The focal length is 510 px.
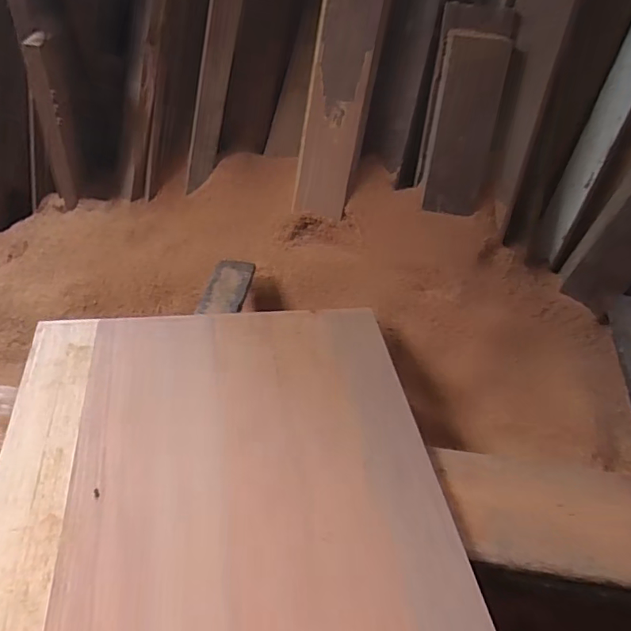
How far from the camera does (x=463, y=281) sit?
3.570 feet

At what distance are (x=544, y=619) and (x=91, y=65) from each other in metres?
1.617

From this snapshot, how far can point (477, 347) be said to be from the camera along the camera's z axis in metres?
1.025

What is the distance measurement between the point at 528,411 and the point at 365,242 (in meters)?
0.487

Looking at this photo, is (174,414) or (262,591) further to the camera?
(174,414)

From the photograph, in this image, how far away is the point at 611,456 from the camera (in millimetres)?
1009

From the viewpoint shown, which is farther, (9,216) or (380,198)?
(9,216)

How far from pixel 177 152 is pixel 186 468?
84.2 centimetres

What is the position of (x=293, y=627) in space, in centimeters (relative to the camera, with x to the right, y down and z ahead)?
(-2.5, 36.2, 59.1)

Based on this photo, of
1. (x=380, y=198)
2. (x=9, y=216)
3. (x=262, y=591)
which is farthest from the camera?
(x=9, y=216)

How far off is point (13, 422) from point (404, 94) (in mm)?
934

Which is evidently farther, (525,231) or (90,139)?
(90,139)

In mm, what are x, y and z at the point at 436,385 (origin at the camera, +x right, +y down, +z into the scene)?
(244, 142, 1028)

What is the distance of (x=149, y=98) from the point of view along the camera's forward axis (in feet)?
4.020

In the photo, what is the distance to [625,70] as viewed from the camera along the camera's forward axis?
99.6cm

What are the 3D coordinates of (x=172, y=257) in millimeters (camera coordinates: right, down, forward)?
(-347, -141, 1236)

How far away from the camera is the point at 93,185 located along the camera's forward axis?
1.351m

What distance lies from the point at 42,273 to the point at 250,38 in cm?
74.6

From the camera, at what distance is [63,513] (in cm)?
67.0

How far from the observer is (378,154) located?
1.123 metres

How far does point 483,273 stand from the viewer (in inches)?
43.64

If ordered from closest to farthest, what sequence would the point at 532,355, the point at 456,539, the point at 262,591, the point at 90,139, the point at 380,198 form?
the point at 262,591, the point at 456,539, the point at 532,355, the point at 380,198, the point at 90,139

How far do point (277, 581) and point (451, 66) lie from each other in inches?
37.84
